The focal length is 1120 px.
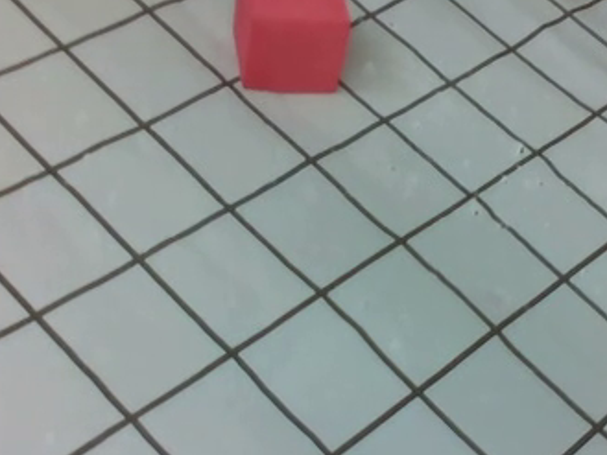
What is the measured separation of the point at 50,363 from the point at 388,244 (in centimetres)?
12.3

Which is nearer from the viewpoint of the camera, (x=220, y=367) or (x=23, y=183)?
(x=220, y=367)

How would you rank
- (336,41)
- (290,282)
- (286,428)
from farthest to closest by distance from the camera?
(336,41), (290,282), (286,428)

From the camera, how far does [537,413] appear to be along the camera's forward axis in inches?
14.16

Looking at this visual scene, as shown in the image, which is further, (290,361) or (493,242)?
(493,242)

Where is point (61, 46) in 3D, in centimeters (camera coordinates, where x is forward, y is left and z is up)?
(43.1, 8.9, 6.6)

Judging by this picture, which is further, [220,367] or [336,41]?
[336,41]

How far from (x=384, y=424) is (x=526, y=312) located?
0.237ft

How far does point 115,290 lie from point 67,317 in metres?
0.018

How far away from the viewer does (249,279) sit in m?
0.376

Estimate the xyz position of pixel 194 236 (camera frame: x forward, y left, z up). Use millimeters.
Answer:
(384, 37, -3)

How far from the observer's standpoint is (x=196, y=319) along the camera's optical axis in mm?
363

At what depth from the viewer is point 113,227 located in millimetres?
381

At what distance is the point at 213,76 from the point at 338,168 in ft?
0.203

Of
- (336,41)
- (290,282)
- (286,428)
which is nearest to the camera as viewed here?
(286,428)

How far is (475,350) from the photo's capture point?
1.219 ft

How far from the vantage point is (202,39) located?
44.6 cm

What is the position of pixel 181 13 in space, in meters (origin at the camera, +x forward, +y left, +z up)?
(0.454, 0.047, 0.083)

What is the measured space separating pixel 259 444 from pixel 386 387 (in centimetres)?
4.7

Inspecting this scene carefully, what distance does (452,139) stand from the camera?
43.4 cm

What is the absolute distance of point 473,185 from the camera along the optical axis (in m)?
0.420

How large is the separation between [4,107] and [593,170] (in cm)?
22.0

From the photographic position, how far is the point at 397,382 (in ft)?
1.178
